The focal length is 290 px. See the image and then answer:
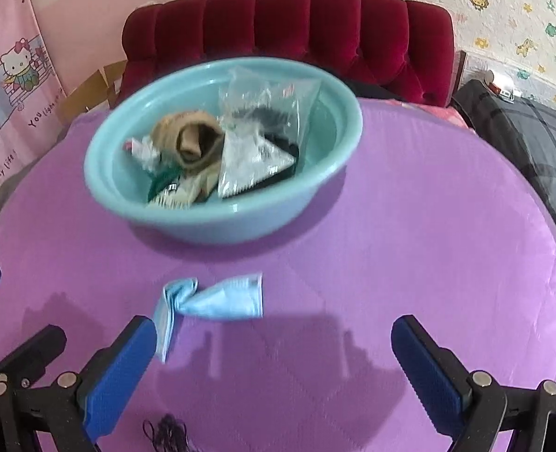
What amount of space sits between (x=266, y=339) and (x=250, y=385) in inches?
1.54

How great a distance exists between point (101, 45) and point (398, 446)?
1.583m

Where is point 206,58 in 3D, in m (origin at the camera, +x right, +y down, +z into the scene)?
(-0.254, -0.606, 0.883)

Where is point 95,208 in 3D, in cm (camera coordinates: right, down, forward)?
(-23.0, -2.4, 30.8)

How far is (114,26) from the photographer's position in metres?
0.892

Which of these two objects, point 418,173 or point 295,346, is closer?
point 295,346

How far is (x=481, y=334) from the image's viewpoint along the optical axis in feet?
0.625

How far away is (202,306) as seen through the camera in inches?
7.98

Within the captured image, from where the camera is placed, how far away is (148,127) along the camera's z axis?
0.310 metres

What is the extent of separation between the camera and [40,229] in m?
0.291

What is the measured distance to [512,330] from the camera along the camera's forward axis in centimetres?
18.5

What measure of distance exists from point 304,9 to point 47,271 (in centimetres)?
100.0

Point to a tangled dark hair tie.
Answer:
(176, 443)

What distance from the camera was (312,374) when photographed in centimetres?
19.4

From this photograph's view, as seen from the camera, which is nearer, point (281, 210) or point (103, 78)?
point (281, 210)

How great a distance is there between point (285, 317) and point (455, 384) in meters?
0.171

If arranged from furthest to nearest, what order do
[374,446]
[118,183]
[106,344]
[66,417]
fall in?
[118,183] → [106,344] → [374,446] → [66,417]

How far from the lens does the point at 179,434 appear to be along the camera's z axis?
16.2 cm
